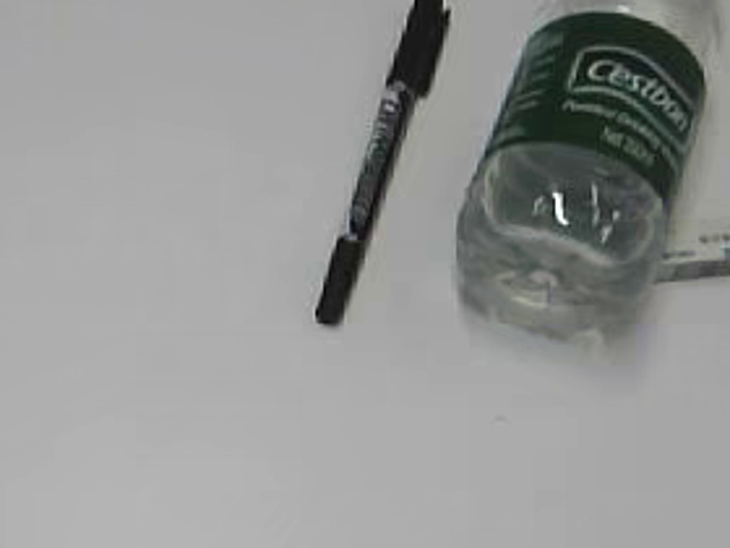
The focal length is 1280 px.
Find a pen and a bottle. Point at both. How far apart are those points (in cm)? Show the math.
Pen: at (410, 82), depth ≈ 42.9 cm
Bottle: at (572, 194), depth ≈ 35.3 cm
Offset in the image plane ≈ 6.3 cm
Depth offset = 42.9 − 35.3 = 7.6 cm
Total distance = √(offset in the image plane² + depth offset²) = √(6.3² + 7.6²) = 9.9 cm
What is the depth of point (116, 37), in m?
0.447
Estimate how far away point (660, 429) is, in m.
0.376
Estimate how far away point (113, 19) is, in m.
0.451
